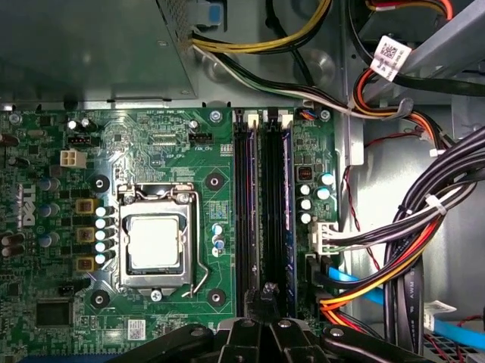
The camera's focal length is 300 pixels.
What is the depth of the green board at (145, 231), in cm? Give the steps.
Actual size: about 13.6 cm
Opposite edges: (24, 234), (233, 230)
Size in pixels = sqrt((233 - 24)^2 + (234 - 230)^2) = 209 px
Distance from the camera = focal length * actual size / size in pixels = 300 * 13.6 / 209 = 19.5 cm
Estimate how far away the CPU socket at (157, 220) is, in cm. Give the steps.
Actual size: about 6.6 cm
Opposite edges: (157, 183), (159, 288)
Size in pixels = sqrt((159 - 157)^2 + (288 - 183)^2) = 105 px
Distance from the camera = focal length * actual size / size in pixels = 300 * 6.6 / 105 = 18.9 cm
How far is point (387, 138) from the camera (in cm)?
21.2
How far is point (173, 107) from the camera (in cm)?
20.7
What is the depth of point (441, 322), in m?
0.161
